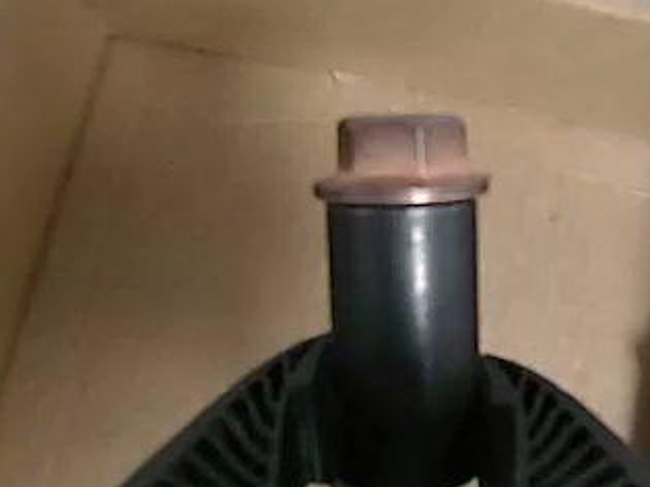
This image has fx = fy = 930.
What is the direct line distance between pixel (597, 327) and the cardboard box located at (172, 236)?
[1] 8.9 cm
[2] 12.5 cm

1

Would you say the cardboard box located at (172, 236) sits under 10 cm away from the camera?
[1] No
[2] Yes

1

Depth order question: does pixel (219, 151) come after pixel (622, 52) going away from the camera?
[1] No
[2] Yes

2

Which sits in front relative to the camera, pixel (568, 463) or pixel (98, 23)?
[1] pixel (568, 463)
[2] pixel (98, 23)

1

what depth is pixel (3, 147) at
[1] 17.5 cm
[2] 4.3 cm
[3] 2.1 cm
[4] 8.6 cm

1

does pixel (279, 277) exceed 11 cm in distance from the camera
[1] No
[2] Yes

2

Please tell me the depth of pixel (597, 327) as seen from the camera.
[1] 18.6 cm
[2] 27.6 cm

1

